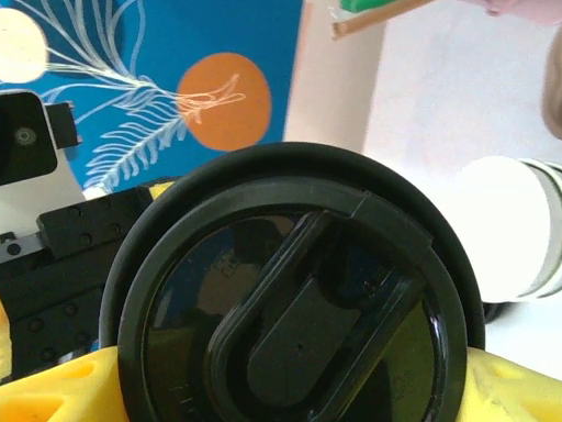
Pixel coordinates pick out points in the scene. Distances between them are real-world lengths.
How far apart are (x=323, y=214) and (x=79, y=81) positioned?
0.693 m

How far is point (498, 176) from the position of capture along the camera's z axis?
0.256 meters

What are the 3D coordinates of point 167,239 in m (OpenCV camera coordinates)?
(-0.022, 0.006, 0.085)

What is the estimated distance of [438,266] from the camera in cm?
8.2

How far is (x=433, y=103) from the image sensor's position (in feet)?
1.858

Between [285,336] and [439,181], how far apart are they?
1.636 ft

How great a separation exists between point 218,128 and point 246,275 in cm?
67.5

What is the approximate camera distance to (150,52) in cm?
68.2

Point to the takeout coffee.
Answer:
[290, 319]

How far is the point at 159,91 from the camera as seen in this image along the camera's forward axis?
69.9cm

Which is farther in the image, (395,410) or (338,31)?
(338,31)

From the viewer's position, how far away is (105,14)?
0.654 metres

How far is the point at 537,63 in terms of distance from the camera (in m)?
0.409

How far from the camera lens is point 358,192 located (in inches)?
3.23

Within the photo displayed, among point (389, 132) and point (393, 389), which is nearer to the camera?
point (393, 389)

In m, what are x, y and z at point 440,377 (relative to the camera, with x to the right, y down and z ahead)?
(0.031, 0.033, 0.083)

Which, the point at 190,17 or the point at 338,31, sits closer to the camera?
the point at 338,31

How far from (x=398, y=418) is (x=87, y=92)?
2.324 feet
